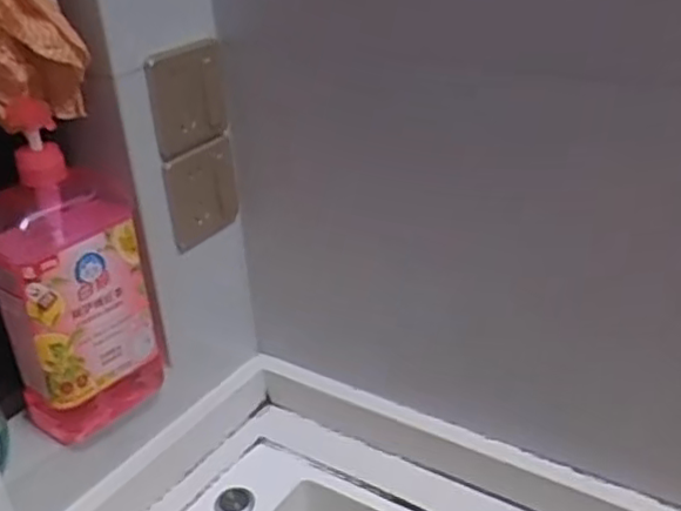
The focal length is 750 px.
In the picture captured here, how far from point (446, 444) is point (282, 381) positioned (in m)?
0.20

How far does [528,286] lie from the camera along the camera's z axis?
818mm

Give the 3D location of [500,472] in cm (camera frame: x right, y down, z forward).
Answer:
(14.8, 20.1, 69.1)

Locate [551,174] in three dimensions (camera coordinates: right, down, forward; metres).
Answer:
(0.187, -0.072, 0.667)

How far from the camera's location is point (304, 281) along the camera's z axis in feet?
3.00

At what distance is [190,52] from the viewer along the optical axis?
64.8cm

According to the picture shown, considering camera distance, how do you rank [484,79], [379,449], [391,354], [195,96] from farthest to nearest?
[391,354], [379,449], [195,96], [484,79]

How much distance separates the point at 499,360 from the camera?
0.92 m

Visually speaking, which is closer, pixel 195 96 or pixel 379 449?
pixel 195 96

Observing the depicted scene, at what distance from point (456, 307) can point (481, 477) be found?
21.6 centimetres

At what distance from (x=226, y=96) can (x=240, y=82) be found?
2.0cm

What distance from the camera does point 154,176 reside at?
660 mm

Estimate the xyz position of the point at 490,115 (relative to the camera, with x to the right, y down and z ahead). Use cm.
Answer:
(11.2, -10.5, 56.4)

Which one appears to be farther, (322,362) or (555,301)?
(322,362)

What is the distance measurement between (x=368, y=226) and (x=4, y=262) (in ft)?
1.33

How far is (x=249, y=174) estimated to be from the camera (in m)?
0.80

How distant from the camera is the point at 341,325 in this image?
94.4 centimetres

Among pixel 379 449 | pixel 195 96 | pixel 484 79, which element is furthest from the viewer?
pixel 379 449

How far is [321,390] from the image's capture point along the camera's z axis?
796 mm

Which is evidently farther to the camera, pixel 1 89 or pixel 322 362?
pixel 322 362

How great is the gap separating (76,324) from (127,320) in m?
0.05

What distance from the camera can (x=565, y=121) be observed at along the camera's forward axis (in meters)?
0.59

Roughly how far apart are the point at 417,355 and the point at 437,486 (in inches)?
9.03
